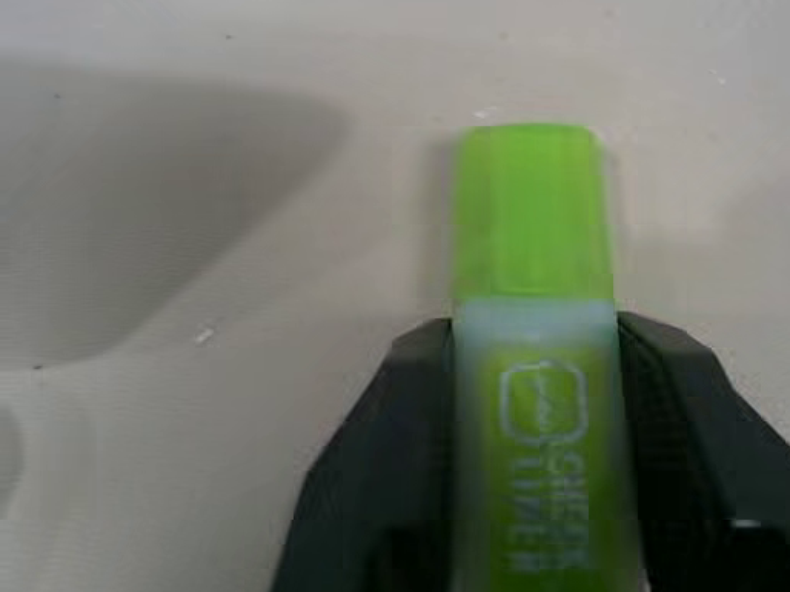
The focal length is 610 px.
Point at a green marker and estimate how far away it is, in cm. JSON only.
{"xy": [549, 575], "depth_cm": 7.2}
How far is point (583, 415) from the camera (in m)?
0.079
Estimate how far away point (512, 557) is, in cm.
7.3
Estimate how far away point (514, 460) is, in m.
0.077
